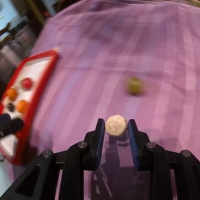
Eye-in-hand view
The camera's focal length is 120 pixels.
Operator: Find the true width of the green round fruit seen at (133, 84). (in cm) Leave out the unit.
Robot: 2.4
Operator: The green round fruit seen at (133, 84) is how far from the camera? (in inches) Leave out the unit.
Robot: 6.5
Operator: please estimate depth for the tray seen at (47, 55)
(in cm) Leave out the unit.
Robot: 29.4
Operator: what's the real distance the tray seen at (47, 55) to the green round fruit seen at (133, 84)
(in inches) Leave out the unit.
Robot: 10.8
